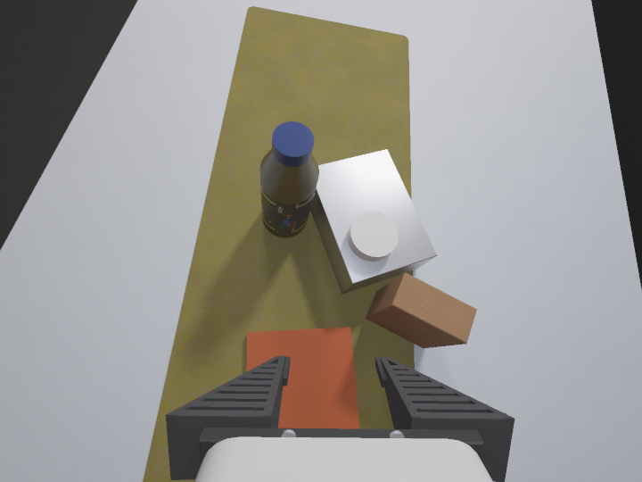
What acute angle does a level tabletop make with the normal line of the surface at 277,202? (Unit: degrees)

0

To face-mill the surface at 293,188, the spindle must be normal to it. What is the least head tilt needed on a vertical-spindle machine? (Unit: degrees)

67

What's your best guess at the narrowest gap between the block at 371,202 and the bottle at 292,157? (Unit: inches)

0.2

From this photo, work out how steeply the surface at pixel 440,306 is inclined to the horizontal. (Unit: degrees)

0

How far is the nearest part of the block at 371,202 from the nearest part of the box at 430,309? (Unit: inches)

0.4

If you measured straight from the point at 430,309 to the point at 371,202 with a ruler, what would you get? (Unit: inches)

4.7

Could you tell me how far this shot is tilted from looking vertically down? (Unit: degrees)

22

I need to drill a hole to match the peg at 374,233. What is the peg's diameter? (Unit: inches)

1.8

